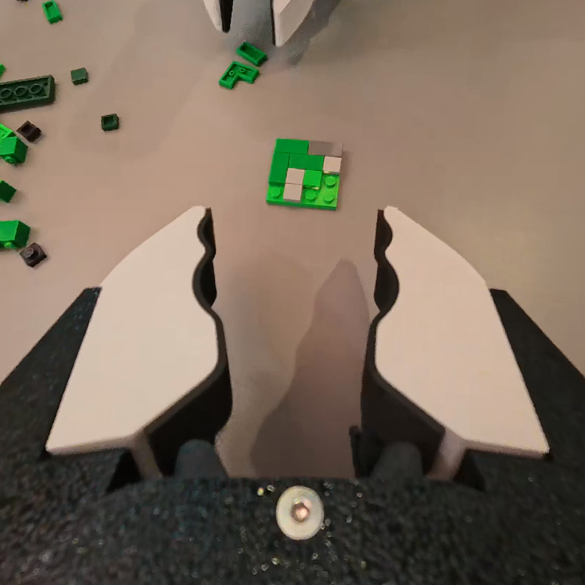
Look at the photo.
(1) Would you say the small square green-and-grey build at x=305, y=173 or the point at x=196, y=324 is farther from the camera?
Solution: the small square green-and-grey build at x=305, y=173
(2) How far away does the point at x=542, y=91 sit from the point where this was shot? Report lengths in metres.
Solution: 0.184 metres
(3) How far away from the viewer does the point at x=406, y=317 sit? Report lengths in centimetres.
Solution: 8.5 centimetres
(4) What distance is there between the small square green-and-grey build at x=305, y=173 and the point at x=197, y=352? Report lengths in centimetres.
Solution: 11.9 centimetres
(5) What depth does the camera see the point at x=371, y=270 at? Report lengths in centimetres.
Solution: 16.8 centimetres
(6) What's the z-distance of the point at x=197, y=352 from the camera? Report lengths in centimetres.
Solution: 7.8 centimetres
